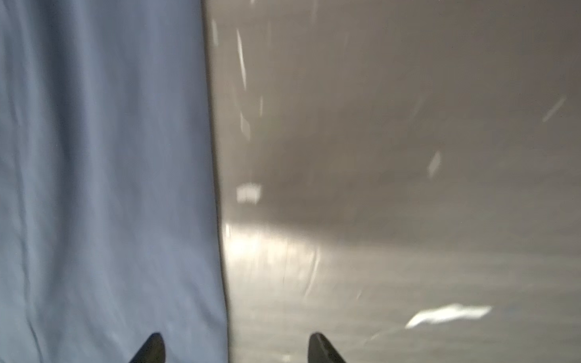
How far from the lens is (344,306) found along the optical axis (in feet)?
0.469

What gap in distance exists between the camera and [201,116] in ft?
0.390

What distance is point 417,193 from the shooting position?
0.418ft

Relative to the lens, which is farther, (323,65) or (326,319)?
(326,319)

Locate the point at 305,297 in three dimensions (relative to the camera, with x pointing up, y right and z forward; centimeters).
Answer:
(-5.8, 0.7, 14.3)

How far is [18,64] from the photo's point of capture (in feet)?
0.356

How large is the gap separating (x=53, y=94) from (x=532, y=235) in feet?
0.730

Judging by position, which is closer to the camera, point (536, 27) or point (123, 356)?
point (536, 27)

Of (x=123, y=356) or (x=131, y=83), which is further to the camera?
(x=123, y=356)

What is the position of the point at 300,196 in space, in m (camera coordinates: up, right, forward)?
(-0.007, 0.003, 0.129)

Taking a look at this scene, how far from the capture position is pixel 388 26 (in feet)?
0.366

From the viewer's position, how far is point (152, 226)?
0.131 meters

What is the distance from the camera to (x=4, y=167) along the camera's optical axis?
0.117 meters

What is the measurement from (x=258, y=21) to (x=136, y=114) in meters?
0.068

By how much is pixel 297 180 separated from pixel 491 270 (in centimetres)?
9.3

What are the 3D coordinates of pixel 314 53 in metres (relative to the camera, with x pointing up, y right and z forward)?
(0.049, 0.008, 0.114)

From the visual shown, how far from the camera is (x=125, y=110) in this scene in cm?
11.6

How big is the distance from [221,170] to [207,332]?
9.3 centimetres

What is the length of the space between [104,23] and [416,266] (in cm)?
17.6

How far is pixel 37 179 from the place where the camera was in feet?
0.385

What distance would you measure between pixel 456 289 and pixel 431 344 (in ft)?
0.104
